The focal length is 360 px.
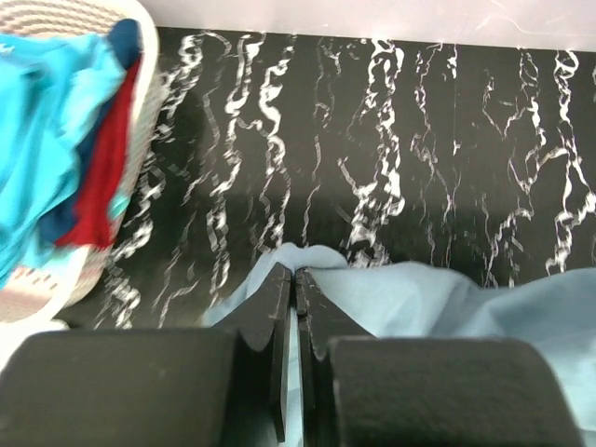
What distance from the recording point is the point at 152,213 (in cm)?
41.3

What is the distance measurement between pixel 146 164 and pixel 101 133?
0.111 m

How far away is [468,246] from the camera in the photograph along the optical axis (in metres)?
0.397

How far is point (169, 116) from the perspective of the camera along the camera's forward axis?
1.411ft

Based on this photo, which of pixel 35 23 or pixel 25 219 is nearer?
pixel 25 219

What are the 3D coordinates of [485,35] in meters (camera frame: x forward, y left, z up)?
(0.416, -0.216, 0.222)

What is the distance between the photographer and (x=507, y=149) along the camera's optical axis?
1.352 feet

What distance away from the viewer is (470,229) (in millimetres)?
400

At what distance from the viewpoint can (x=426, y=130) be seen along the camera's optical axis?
418 mm

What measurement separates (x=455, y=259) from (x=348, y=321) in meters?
0.348

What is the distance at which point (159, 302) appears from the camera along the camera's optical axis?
0.399 metres

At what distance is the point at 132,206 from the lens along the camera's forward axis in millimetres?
416

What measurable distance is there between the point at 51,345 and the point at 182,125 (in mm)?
431

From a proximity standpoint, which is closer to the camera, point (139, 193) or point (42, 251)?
point (42, 251)

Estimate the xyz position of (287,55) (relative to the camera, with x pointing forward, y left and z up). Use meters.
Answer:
(0.437, 0.015, 0.208)

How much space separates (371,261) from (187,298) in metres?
0.206

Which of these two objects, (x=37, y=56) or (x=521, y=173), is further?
(x=521, y=173)

